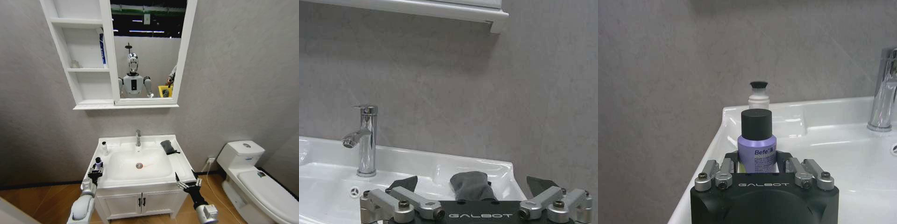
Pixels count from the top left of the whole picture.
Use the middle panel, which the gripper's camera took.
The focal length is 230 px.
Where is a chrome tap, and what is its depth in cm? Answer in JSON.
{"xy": [365, 139], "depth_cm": 58.3}
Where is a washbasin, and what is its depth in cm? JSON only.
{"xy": [311, 180], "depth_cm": 56.1}
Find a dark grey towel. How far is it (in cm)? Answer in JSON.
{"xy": [471, 187], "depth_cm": 50.7}
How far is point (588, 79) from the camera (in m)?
0.643
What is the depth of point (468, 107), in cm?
65.6
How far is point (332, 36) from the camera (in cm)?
63.8
